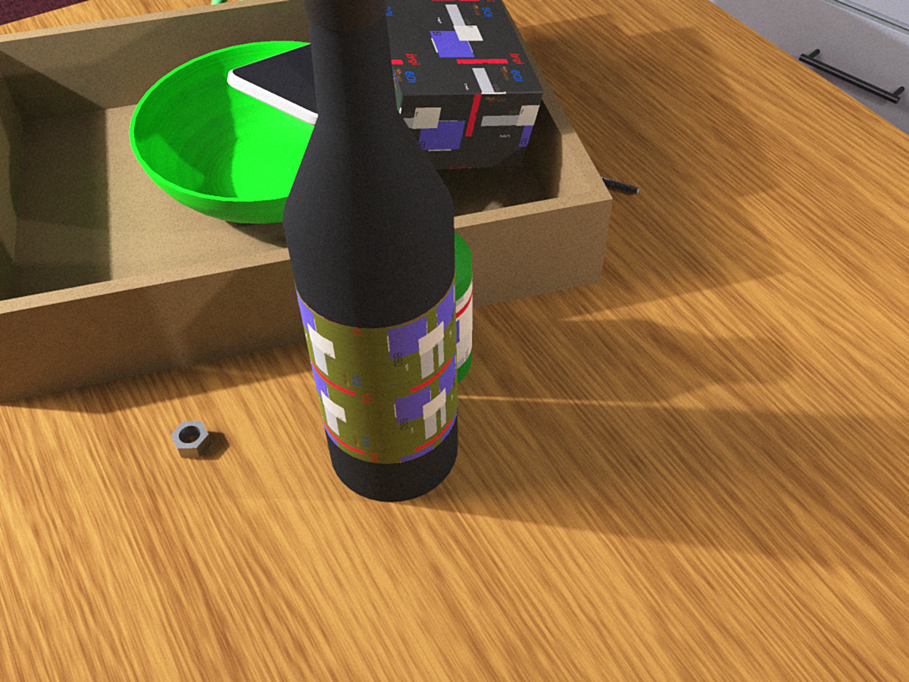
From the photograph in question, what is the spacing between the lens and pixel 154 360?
0.59 meters

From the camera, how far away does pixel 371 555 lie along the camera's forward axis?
51.4 centimetres

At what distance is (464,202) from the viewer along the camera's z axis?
696 mm

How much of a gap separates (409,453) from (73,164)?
40.5cm

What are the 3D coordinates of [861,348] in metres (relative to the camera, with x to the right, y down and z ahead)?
(0.261, 0.005, 0.605)

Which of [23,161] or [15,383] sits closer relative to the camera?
[15,383]

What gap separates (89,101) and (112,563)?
1.378ft

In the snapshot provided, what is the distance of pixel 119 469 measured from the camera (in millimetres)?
552

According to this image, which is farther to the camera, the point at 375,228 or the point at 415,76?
the point at 415,76

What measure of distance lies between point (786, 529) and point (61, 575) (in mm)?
397

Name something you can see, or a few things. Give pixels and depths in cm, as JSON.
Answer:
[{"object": "nut", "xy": [188, 432], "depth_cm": 56.3}, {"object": "bottle", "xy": [373, 267], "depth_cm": 39.4}]

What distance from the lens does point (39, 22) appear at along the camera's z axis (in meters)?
0.87

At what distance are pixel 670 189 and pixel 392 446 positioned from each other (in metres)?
0.34

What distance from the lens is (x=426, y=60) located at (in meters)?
0.61

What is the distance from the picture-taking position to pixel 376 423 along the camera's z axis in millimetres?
478

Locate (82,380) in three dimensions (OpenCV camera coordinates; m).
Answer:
(-0.232, 0.025, 0.589)

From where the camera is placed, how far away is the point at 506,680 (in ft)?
1.54
